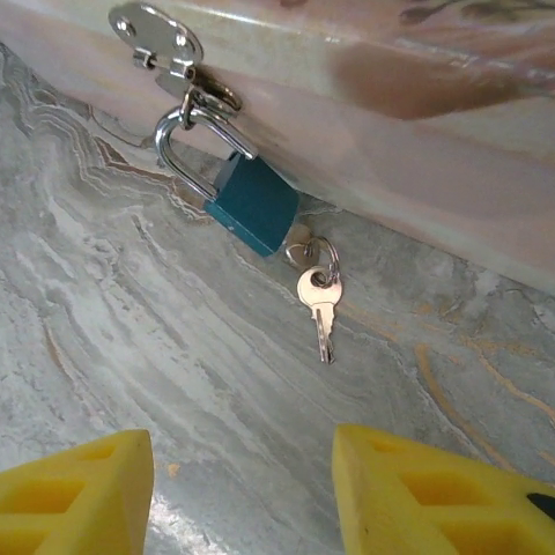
the key at (322, 300) gripper-relative location ... 0.03 meters right, then 0.00 meters up, then 0.06 meters forward
axial distance tip to the padlock ... 0.06 meters
